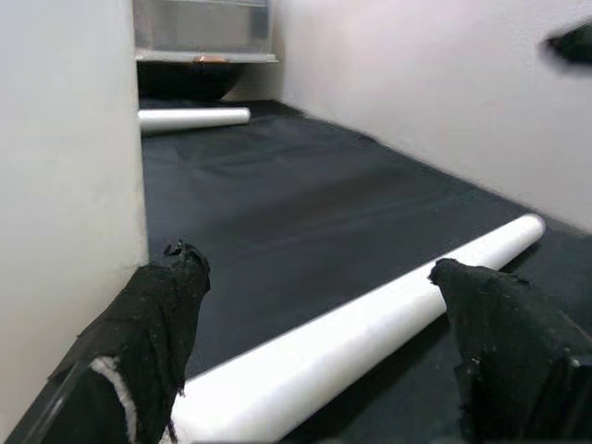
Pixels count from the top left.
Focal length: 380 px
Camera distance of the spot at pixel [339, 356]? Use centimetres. The depth is 19cm.
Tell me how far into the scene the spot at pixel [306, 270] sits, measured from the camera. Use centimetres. It's roughly 30cm from the lens.
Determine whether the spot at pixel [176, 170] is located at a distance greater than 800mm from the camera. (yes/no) No.
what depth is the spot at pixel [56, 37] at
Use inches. The spot at pixel [56, 37] sits about 3in away.
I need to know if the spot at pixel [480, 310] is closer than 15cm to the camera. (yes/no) Yes.
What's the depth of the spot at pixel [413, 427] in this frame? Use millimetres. The spot at pixel [413, 427] sits about 181mm away.
